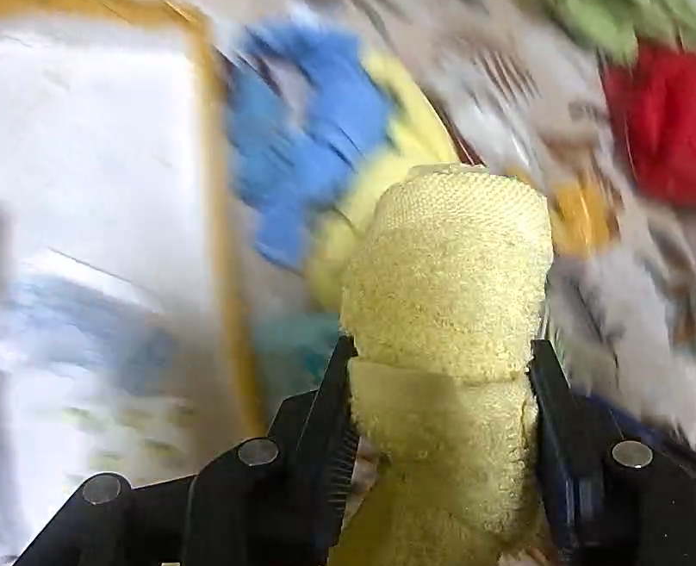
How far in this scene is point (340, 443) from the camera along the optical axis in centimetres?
9.3

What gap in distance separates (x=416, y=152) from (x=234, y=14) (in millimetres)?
173

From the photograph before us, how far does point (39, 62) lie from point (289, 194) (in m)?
0.17

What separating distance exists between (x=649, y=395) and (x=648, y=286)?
12.4cm

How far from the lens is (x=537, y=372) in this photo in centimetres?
10.2

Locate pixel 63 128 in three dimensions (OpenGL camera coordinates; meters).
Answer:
(-0.154, 0.075, -0.244)

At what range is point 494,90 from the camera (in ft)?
1.28

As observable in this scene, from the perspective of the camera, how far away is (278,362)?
0.26 metres

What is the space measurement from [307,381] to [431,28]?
1.202 feet

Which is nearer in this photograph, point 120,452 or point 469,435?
point 469,435

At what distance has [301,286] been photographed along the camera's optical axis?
0.931ft

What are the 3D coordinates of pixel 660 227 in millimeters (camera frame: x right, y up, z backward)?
(338, 56, -504)

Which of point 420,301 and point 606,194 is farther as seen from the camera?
point 606,194

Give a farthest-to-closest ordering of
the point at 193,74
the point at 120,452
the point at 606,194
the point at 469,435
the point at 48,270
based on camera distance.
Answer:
the point at 606,194 > the point at 193,74 > the point at 48,270 > the point at 120,452 > the point at 469,435

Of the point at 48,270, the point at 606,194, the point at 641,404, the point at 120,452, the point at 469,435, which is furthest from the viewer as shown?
the point at 606,194

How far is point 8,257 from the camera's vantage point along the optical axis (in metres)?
0.21

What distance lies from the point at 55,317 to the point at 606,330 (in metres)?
0.39

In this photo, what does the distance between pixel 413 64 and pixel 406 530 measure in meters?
0.40

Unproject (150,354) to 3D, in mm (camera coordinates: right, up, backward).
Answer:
(-82, -30, -206)

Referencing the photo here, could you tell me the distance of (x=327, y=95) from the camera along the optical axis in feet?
1.01

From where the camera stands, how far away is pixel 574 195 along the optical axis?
392 millimetres

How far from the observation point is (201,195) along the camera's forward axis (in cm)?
26.7
